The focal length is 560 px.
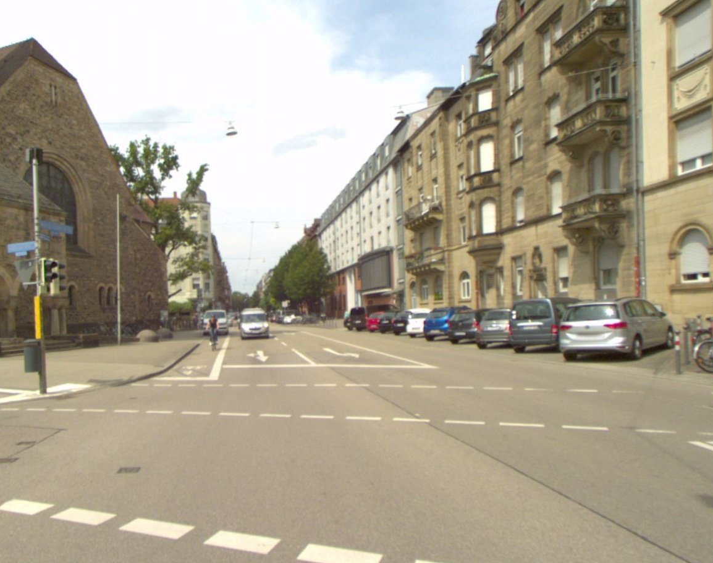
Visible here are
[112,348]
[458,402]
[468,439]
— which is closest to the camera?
[468,439]

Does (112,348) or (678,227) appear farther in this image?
(112,348)

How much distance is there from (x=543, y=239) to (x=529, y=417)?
22.9 m

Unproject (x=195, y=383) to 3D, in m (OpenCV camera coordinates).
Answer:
(-4.33, 2.73, 14.31)

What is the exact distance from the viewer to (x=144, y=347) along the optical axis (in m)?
26.2

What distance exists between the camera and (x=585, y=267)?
27357mm

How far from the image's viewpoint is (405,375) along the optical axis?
14840 millimetres

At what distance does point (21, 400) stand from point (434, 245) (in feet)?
119

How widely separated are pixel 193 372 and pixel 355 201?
6025 centimetres

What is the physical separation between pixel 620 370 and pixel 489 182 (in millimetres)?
21687

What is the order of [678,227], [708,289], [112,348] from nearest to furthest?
[708,289] < [678,227] < [112,348]

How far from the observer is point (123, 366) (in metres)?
17.5

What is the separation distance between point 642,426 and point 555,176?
23.2m

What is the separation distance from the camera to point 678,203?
22167 millimetres

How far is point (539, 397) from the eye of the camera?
11175 millimetres

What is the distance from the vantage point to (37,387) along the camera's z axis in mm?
13292

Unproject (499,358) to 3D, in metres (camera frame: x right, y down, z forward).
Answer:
(4.47, 2.60, 19.57)

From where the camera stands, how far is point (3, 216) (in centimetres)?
2215

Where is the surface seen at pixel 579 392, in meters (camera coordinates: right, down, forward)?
(4.12, 2.18, 11.64)

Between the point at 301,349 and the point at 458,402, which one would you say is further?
the point at 301,349

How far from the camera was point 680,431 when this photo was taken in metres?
8.25

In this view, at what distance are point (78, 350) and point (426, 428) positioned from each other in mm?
20852

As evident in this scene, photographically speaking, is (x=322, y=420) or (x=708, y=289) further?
(x=708, y=289)
